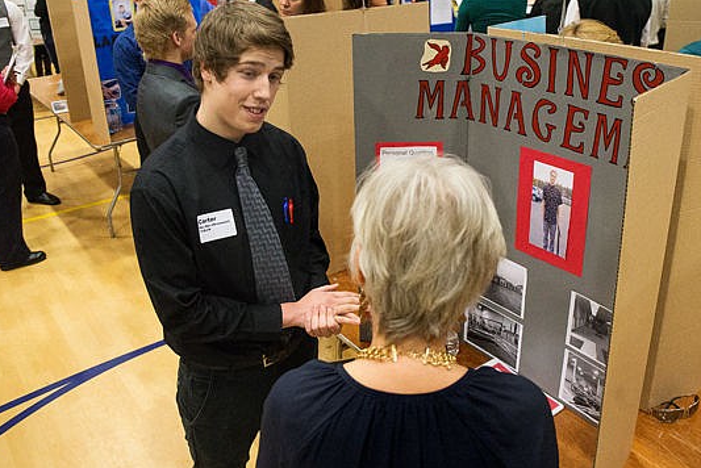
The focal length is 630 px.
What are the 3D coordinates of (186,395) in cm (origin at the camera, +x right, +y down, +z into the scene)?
(-42, 41, 165)

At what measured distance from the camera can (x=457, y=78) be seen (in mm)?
1529

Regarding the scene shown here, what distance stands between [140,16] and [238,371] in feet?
5.16

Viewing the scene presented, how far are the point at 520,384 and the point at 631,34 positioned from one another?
4.00m

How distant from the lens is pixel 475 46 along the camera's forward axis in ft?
4.78

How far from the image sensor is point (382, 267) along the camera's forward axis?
32.6 inches

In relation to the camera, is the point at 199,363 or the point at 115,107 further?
the point at 115,107

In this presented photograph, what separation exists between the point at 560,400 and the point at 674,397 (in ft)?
0.86

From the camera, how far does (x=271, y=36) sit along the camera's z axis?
4.40 ft

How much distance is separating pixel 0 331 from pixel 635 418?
3298 mm

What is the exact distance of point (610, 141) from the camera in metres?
1.14

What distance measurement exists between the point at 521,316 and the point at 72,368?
246 centimetres

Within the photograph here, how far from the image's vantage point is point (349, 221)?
2.09 metres

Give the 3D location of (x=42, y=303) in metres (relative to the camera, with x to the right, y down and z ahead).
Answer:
(-1.75, 0.39, 3.74)

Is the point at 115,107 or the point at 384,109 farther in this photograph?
the point at 115,107

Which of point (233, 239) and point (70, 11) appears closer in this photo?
point (233, 239)

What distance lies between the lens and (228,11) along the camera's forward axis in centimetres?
135

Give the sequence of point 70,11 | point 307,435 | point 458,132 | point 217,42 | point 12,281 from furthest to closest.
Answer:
point 70,11 → point 12,281 → point 458,132 → point 217,42 → point 307,435

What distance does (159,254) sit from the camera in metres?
1.36

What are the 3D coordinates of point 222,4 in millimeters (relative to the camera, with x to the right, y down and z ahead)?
(-276, -498, 1361)

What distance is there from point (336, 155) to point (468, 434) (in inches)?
50.7

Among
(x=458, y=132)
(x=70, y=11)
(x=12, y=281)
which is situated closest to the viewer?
(x=458, y=132)

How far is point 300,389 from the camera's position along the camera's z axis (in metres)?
0.85
